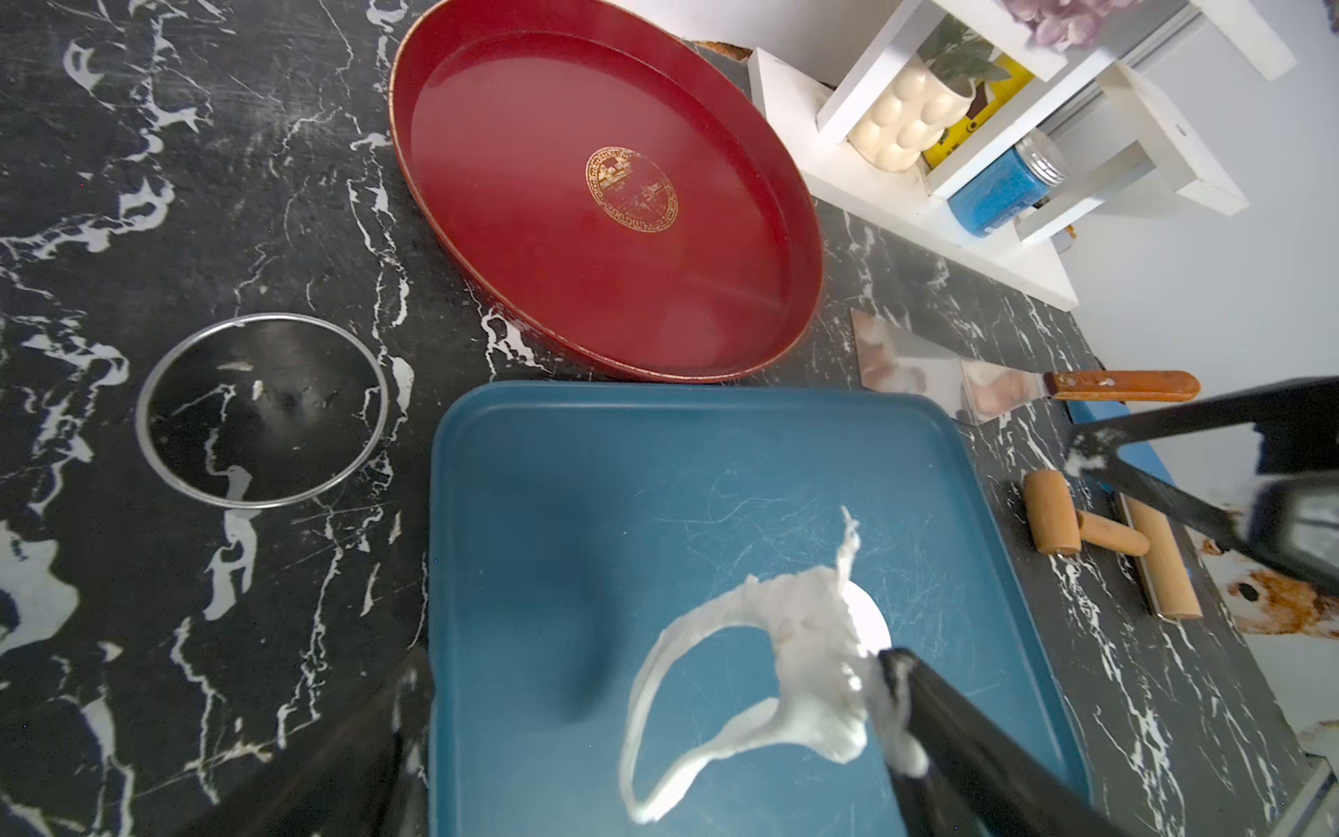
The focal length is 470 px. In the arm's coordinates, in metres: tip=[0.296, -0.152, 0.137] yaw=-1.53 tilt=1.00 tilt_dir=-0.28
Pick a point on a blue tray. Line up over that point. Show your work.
Blue tray: pixel (616, 498)
Going straight down, the gripper lands at: (524, 662)
Offset right in the picture ≈ 0.037 m
Offset up in the picture ≈ 0.071 m
Picture right, in the arm's axes = (cos(yaw), sin(yaw)) = (cos(-1.53), sin(-1.53)) = (0.041, -0.999)
Picture up, in the arm's axes = (-sin(yaw), cos(yaw)) = (0.999, 0.041)
Move = offset right · picture right + offset up · picture up = 0.037 · (0.041, -0.999) + 0.071 · (0.999, 0.041) = (0.072, -0.034) m
New position = tip + move = (0.296, -0.152) + (0.072, -0.034) = (0.368, -0.186) m
Length of the move = √(0.072² + (-0.034)²) = 0.080 m
Lined up already (within 0.02 m)? 0.080 ≥ 0.02, so no
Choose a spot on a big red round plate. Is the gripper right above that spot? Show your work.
Big red round plate: pixel (607, 184)
Going straight down, the gripper lands at: (524, 662)
Offset right in the picture ≈ 0.021 m
Offset up in the picture ≈ 0.275 m
Picture right, in the arm's axes = (cos(yaw), sin(yaw)) = (cos(-1.53), sin(-1.53)) = (0.041, -0.999)
Picture up, in the arm's axes = (-sin(yaw), cos(yaw)) = (0.999, 0.041)
Move = offset right · picture right + offset up · picture up = 0.021 · (0.041, -0.999) + 0.275 · (0.999, 0.041) = (0.276, -0.010) m
New position = tip + move = (0.296, -0.152) + (0.276, -0.010) = (0.572, -0.162) m
Length of the move = √(0.276² + (-0.010)²) = 0.276 m
Lined up (within 0.02 m)? 0.276 ≥ 0.02, so no
